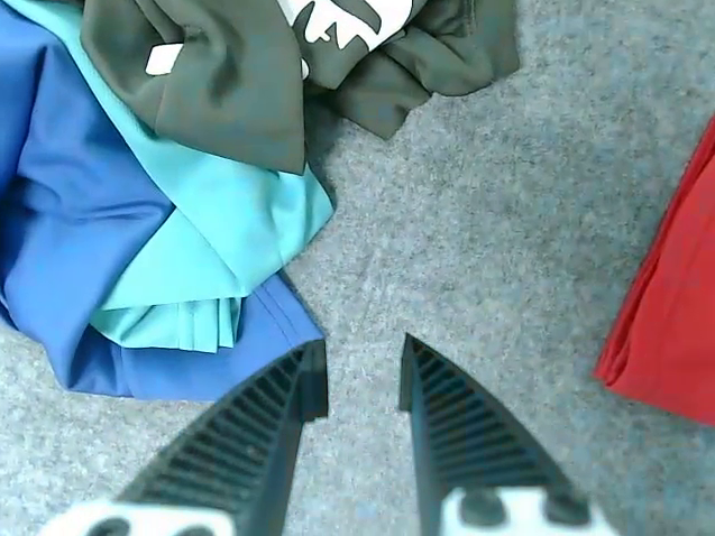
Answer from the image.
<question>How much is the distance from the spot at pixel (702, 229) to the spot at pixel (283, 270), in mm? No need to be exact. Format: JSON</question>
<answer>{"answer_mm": 199}</answer>
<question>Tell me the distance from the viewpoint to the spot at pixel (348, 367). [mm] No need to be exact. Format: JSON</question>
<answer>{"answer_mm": 259}</answer>
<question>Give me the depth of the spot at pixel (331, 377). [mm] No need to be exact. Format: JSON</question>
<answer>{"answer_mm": 259}</answer>
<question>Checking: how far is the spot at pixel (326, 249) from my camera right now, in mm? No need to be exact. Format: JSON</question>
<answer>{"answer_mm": 255}</answer>
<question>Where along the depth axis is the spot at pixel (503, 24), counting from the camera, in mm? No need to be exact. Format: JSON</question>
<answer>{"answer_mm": 228}</answer>
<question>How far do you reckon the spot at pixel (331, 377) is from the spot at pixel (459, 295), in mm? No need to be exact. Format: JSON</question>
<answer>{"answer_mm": 77}</answer>
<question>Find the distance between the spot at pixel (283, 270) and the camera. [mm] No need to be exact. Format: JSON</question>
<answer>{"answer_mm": 257}</answer>
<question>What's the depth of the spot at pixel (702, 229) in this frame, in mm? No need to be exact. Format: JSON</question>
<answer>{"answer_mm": 236}</answer>
